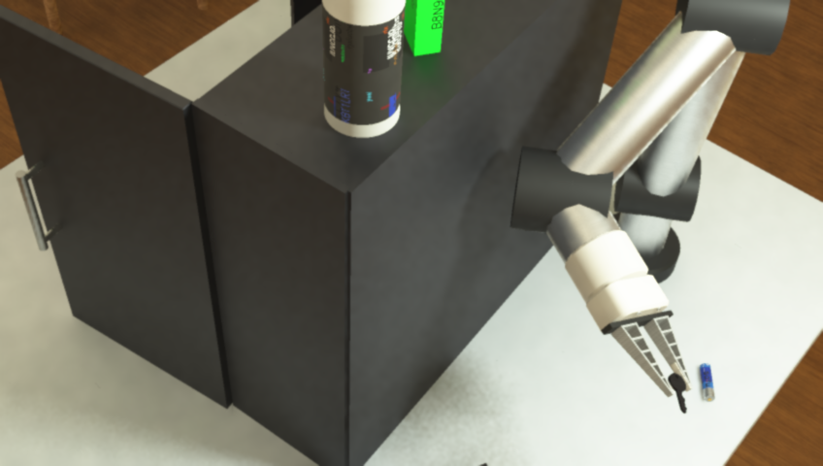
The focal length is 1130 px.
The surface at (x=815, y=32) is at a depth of 10 ft.
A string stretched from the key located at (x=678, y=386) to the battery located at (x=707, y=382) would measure 1 ft.
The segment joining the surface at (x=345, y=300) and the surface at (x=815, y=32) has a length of 8 ft.
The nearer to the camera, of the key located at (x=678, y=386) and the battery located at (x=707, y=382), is the key.
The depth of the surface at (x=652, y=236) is 5 ft.
